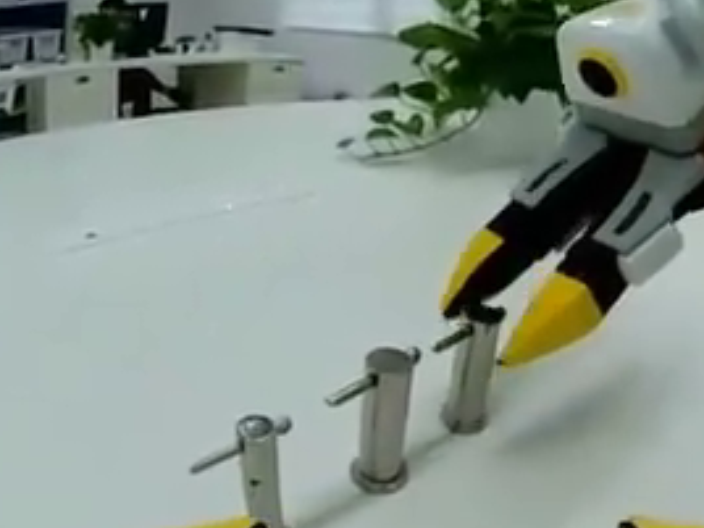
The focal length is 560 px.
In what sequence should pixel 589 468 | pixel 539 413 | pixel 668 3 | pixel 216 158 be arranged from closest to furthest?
pixel 668 3 < pixel 589 468 < pixel 539 413 < pixel 216 158

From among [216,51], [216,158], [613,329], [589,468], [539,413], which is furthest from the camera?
[216,51]

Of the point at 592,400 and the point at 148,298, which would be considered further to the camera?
the point at 148,298

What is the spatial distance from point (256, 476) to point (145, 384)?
0.142 m

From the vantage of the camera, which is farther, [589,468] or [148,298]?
[148,298]

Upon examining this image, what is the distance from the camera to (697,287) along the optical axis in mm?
467

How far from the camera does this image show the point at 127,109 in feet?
11.528

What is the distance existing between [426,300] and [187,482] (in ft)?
0.758

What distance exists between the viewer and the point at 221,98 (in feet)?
11.578

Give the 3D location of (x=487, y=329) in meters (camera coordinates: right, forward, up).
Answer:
(0.061, 0.246, -0.030)

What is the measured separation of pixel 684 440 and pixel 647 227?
0.451ft

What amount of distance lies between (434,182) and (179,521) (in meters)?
0.587

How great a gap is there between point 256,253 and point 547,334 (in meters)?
0.293

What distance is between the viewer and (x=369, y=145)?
2.856ft

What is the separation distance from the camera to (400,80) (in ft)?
10.712

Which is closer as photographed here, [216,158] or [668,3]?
[668,3]

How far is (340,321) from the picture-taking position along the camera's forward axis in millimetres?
372

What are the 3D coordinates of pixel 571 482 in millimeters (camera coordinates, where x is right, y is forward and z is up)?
(104, 239, -106)

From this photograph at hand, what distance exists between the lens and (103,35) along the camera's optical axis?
9.746ft

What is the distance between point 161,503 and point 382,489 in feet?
0.325

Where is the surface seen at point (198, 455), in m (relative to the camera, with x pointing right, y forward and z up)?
(-0.075, 0.247, -0.090)

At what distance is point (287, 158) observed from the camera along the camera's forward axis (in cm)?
78.8

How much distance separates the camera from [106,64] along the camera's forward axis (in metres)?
2.686
